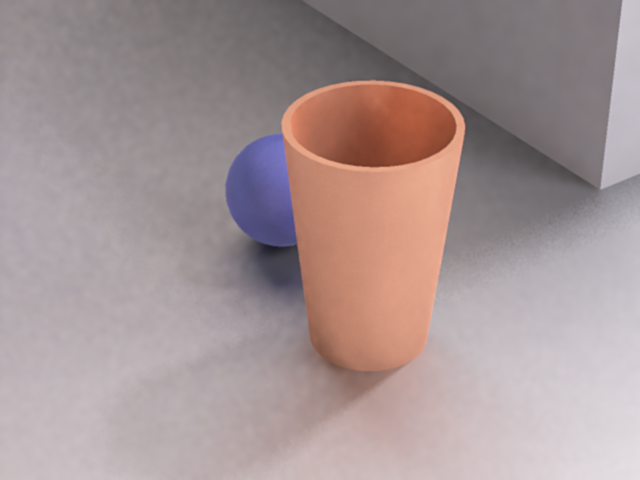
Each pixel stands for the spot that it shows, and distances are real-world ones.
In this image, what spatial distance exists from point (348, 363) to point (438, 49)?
233 millimetres

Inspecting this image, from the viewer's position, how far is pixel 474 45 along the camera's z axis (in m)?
0.759

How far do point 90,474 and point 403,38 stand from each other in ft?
1.095

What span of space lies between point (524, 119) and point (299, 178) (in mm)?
210

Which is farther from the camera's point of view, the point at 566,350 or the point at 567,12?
the point at 567,12

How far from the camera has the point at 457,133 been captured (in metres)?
0.567

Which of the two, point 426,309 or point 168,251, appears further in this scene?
point 168,251

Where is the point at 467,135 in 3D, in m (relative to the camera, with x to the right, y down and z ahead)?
(0.070, -0.050, 0.755)

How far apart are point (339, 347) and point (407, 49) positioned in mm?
250

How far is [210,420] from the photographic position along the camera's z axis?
582 mm

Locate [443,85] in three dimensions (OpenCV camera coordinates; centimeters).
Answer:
(6.2, -7.7, 79.1)

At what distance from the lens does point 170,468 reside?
561 mm

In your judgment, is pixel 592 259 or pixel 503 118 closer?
pixel 592 259

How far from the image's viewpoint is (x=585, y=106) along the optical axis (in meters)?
0.705

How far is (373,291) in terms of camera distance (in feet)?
1.903

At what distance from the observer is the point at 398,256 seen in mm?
571

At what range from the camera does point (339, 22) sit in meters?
0.853
